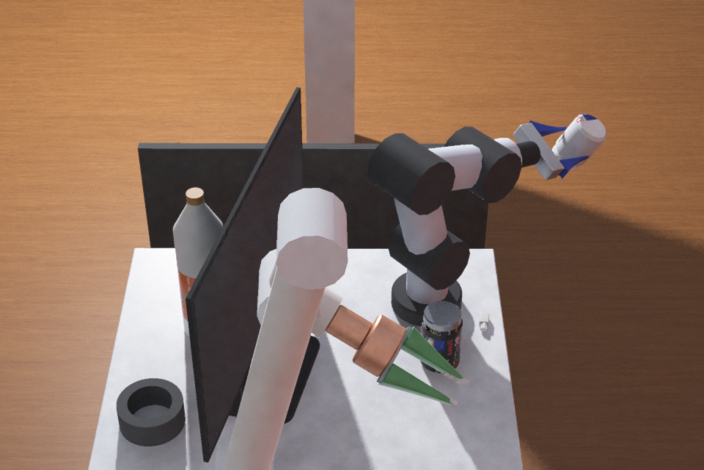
Please report the distance between the lens and the monitor located at (x=237, y=283).
(A) 1.97 m (B) 4.30 m (C) 0.90 m

A

What's the straight distance from the plug located at (x=484, y=321) over to the monitor located at (x=237, y=283)?
(A) 0.85 m (B) 1.29 m (C) 0.56 m

C

Is the spot at (x=39, y=448) more in the foreground than the plug located at (x=484, y=321)?
(A) No (B) Yes

A

What's the camera's distance to the jar located at (x=580, y=139)?
(A) 1.26 m (B) 2.41 m (C) 0.66 m

B

Camera distance of the spot at (x=430, y=328)?
(A) 4.80 m (B) 1.47 m (C) 3.24 m (D) 2.18 m

D

Tell me: the spot at (x=275, y=139) or the spot at (x=383, y=306), which is nearer the camera?
(A) the spot at (x=275, y=139) (B) the spot at (x=383, y=306)

A

